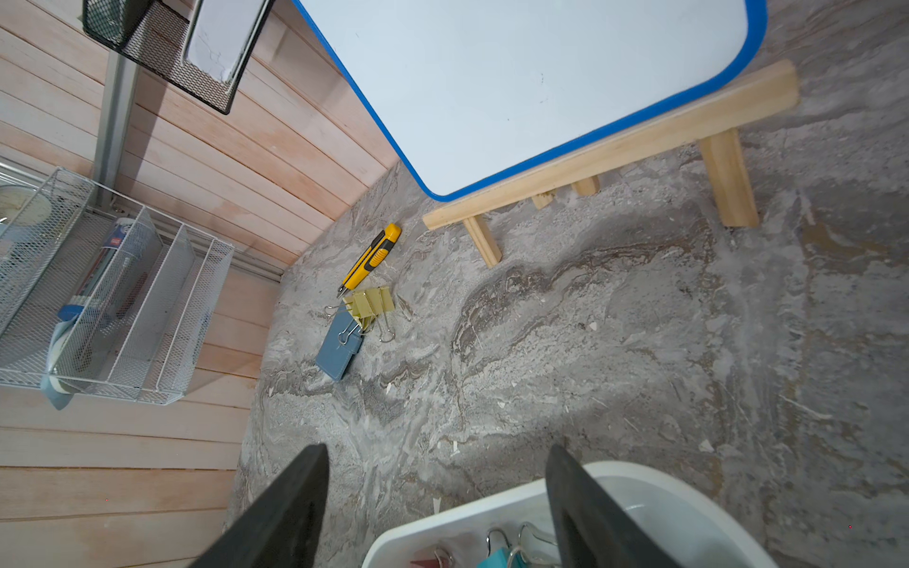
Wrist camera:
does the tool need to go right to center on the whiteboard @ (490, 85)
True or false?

True

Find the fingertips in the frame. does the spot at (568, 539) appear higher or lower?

Lower

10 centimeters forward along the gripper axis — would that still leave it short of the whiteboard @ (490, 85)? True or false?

True

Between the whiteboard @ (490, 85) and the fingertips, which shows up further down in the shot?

The fingertips

